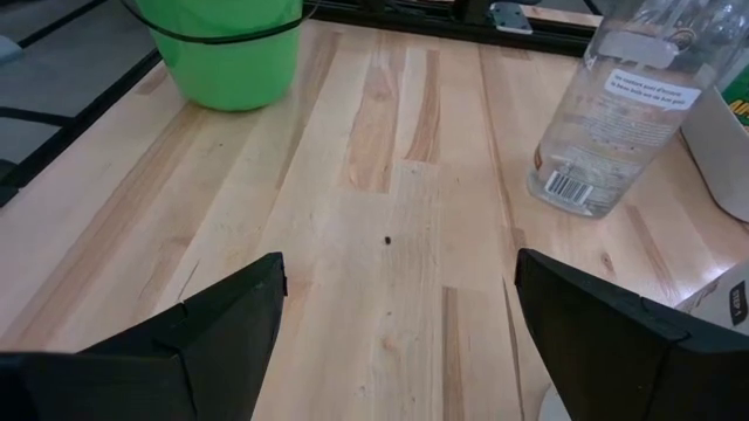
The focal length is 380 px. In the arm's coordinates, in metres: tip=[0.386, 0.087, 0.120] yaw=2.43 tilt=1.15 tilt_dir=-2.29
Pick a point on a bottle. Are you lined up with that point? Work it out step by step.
Bottle: pixel (664, 46)
Where the gripper would land, going straight down: (384, 418)
Offset right in the image ≈ 0.153 m
Offset up in the image ≈ 0.153 m
Image right, in the arm's axes = (cos(yaw), sin(yaw)) = (cos(2.43), sin(2.43)) = (-0.757, 0.653)
Image up, in the arm's axes = (-sin(yaw), cos(yaw)) = (-0.653, -0.757)
Move = offset right * image right + offset up * image up = 0.153 * (-0.757, 0.653) + 0.153 * (-0.653, -0.757) = (-0.216, -0.016) m
New position = tip + move = (0.386, 0.087) + (-0.216, -0.016) = (0.170, 0.071) m
Distance to move = sqrt((-0.216)^2 + (-0.016)^2) = 0.217 m
Lined up (within 0.02 m)? 0.217 >= 0.02, so no
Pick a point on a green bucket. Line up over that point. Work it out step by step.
Green bucket: pixel (227, 40)
Where the gripper would land, going straight down: (384, 418)
Offset right in the image ≈ -0.124 m
Offset up in the image ≈ 0.235 m
Image right, in the arm's axes = (cos(yaw), sin(yaw)) = (cos(2.43), sin(2.43)) = (-0.757, 0.653)
Image up, in the arm's axes = (-sin(yaw), cos(yaw)) = (-0.653, -0.757)
Move = offset right * image right + offset up * image up = -0.124 * (-0.757, 0.653) + 0.235 * (-0.653, -0.757) = (-0.060, -0.259) m
New position = tip + move = (0.386, 0.087) + (-0.060, -0.259) = (0.326, -0.172) m
Distance to move = sqrt((-0.060)^2 + (-0.259)^2) = 0.266 m
Already lined up (within 0.02 m)? 0.266 >= 0.02, so no
